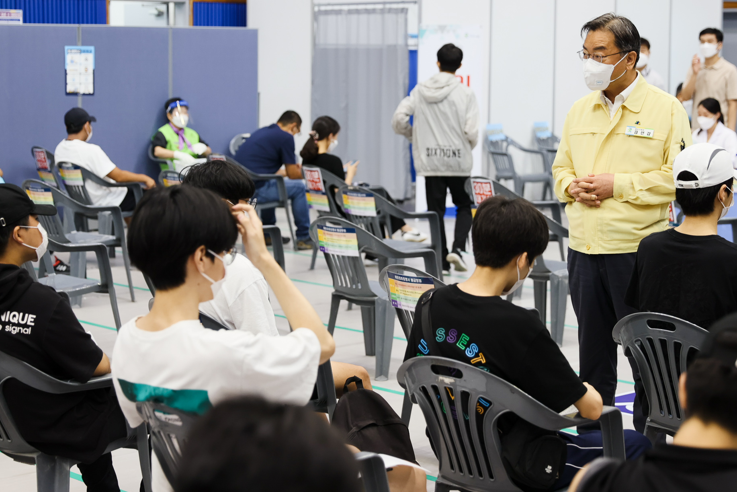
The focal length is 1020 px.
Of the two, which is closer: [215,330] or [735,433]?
[735,433]

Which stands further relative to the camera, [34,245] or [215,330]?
[34,245]

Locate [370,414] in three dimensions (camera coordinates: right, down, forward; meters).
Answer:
(0.00, 0.44, 2.71)

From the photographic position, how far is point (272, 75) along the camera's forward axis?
1150cm

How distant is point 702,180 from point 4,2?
993 centimetres

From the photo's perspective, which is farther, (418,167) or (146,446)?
(418,167)

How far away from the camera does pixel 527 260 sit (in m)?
2.67

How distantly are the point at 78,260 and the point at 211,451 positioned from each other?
586 cm

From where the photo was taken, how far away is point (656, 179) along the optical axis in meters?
3.60

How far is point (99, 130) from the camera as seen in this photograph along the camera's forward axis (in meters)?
9.03

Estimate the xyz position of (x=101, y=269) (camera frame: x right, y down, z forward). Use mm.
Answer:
(-1504, 131, 5790)

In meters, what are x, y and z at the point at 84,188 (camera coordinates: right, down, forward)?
(-2.11, -0.42, 7.62)

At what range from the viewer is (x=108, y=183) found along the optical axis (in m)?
7.58

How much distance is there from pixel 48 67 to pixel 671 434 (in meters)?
7.09

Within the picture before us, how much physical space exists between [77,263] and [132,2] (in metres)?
6.22

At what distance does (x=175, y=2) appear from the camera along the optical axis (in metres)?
12.4

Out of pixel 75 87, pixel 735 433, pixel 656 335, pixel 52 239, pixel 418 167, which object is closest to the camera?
pixel 735 433

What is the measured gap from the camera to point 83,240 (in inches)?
254

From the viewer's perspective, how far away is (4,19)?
11179 millimetres

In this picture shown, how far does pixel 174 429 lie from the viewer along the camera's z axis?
213 cm

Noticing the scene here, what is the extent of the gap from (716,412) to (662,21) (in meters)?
11.4

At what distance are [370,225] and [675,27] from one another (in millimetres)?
7222

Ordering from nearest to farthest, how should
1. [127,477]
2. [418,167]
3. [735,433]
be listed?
[735,433], [127,477], [418,167]
